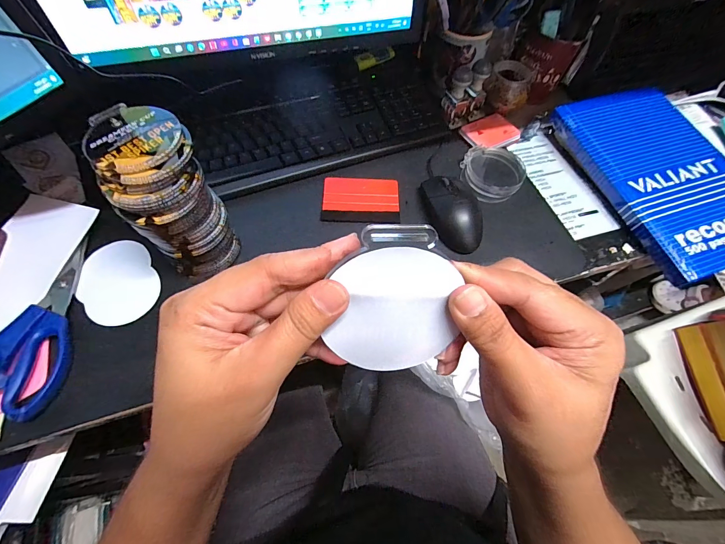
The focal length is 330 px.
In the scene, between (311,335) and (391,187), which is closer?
(311,335)

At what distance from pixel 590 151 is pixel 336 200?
14.27 inches

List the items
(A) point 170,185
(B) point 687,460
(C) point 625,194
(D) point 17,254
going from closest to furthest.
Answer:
(A) point 170,185 → (D) point 17,254 → (C) point 625,194 → (B) point 687,460

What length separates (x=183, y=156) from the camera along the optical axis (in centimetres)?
27.8

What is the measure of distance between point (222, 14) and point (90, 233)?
0.301 metres

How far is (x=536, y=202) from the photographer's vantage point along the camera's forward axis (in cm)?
45.3

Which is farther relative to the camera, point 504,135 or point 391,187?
point 504,135

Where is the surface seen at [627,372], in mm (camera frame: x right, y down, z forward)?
(513, 196, 636)

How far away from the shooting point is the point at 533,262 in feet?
1.325

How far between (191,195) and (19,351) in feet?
0.736

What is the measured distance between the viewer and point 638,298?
1.038 metres

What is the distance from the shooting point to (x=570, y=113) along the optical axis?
0.479 metres

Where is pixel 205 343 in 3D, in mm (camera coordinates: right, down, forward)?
(-67, 30, 139)

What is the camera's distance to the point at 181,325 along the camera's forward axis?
0.452 feet

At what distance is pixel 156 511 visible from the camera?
0.524ft

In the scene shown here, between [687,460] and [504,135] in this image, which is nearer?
[504,135]

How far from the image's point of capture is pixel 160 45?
0.392 metres

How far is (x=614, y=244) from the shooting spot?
0.422m

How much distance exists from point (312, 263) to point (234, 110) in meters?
0.411

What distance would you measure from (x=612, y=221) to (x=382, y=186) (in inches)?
12.30

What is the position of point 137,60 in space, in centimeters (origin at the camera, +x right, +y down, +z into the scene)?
(-27.3, -25.6, 39.8)

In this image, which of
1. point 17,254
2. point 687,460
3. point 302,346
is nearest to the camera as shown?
point 302,346

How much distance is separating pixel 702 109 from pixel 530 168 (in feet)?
1.200
